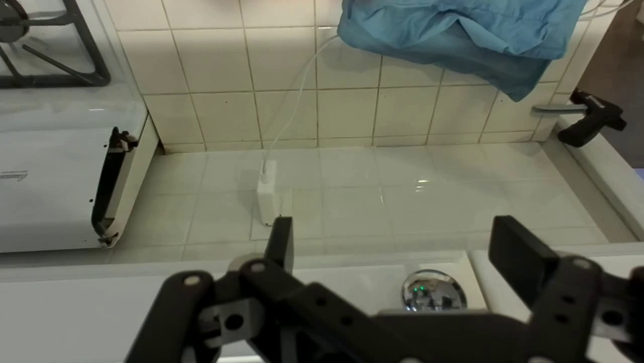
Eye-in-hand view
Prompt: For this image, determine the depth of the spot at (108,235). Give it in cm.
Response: 55.3

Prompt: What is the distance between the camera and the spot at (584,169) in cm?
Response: 72.8

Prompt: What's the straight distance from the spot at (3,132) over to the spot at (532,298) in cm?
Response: 75.1

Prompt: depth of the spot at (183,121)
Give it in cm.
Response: 72.0

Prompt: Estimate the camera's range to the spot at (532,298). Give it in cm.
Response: 12.9

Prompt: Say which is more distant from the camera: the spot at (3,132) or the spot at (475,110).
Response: spot at (475,110)

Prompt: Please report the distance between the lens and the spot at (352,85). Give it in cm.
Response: 67.9

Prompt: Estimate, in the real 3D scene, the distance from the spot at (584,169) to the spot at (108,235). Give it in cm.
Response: 86.0

